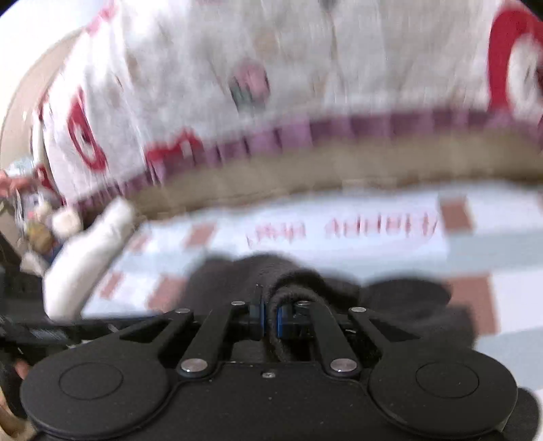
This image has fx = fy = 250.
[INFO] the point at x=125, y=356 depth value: 54 millimeters
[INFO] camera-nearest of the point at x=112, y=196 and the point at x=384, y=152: the point at x=384, y=152
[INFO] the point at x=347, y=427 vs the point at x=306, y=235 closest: the point at x=347, y=427
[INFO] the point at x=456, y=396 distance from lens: 37 millimeters
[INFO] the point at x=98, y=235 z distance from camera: 513 millimeters
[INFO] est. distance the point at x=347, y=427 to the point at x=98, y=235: 639 millimeters
